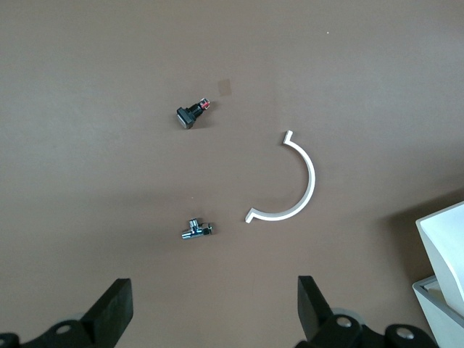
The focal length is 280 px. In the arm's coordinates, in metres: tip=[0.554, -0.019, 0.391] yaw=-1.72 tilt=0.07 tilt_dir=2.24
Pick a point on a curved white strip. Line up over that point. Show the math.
Curved white strip: pixel (270, 217)
Going straight down, the gripper lands at: (239, 180)
Offset right in the picture ≈ 0.059 m
Offset up in the picture ≈ -0.072 m
Picture right, in the arm's axes = (cos(yaw), sin(yaw)) = (cos(-1.72), sin(-1.72)) = (-0.149, -0.989)
Picture up, in the arm's axes = (-sin(yaw), cos(yaw)) = (0.989, -0.149)
Move = offset right * picture right + offset up * picture up = 0.059 * (-0.149, -0.989) + (-0.072) * (0.989, -0.149) = (-0.080, -0.048) m
Target = tip + move = (0.554, -0.019) + (-0.080, -0.048) = (0.474, -0.067) m
Distance to move = sqrt((-0.080)^2 + (-0.048)^2) = 0.093 m
Lined up to begin with (within 0.02 m)? 0.093 >= 0.02, so no
